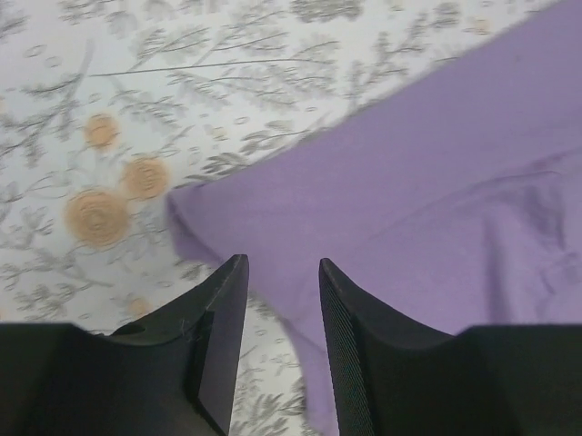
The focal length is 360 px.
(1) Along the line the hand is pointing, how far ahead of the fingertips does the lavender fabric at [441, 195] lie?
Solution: ~0.099m.
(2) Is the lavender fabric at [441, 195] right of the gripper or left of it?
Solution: Right.
